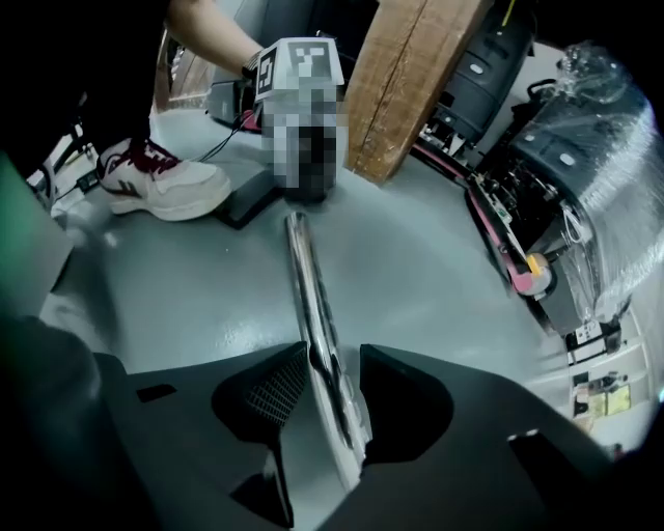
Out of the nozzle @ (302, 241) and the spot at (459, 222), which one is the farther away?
the spot at (459, 222)

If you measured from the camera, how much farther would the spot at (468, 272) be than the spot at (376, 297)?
89 millimeters

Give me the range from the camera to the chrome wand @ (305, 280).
171 millimeters

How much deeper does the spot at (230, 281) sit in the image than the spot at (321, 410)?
43 millimeters

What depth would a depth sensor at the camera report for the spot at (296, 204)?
236 millimeters

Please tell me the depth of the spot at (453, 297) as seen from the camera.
229 millimeters

